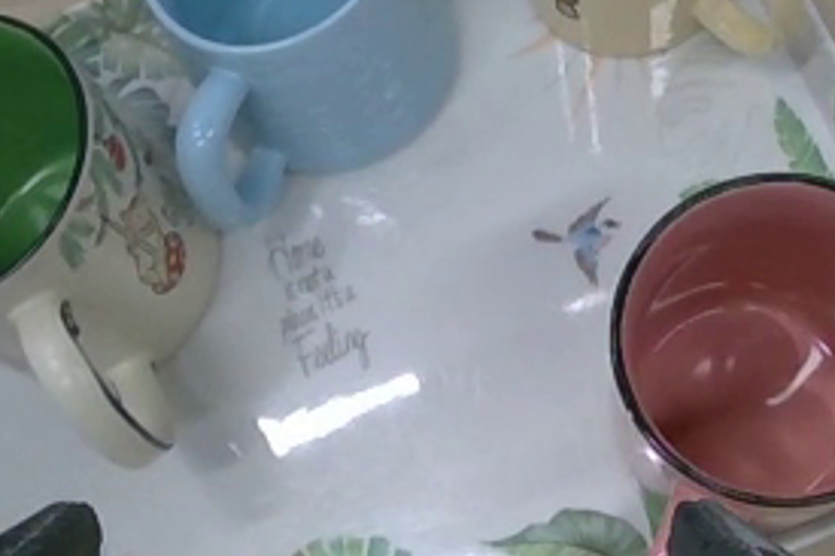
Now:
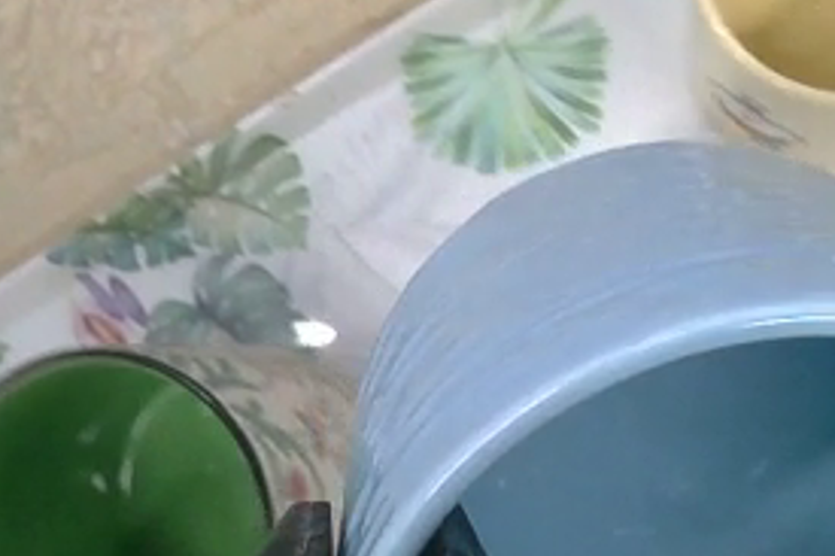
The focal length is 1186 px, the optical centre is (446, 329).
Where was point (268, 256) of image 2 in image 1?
[159, 82]
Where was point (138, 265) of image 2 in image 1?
hidden
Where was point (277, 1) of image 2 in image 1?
out of view
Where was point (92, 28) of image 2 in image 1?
out of view
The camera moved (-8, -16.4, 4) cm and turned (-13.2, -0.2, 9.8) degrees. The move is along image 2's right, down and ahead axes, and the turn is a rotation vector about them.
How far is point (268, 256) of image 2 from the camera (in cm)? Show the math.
Same point in image 1: (159, 82)
Lens distortion: small
With the camera's turn undone = (159, 82) rotated by (13.2, 0.2, -9.8) degrees = (77, -163)
Parallax in y = -163 - 256 = -419 px
Pixels from centre = -163 - 329 = -492 px
Depth = (focal length * move down - pixels from centre * move ahead) / parallax = (1186 * (-16.4) - (-492) * 4) / (-419) = (-19450.4 - (-1968)) / (-419) = -17482.4 / (-419) = 41.7 cm
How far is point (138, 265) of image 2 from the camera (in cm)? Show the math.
Same point in image 1: hidden, so can't triangulate
Depth by eye ~ 42.7 cm
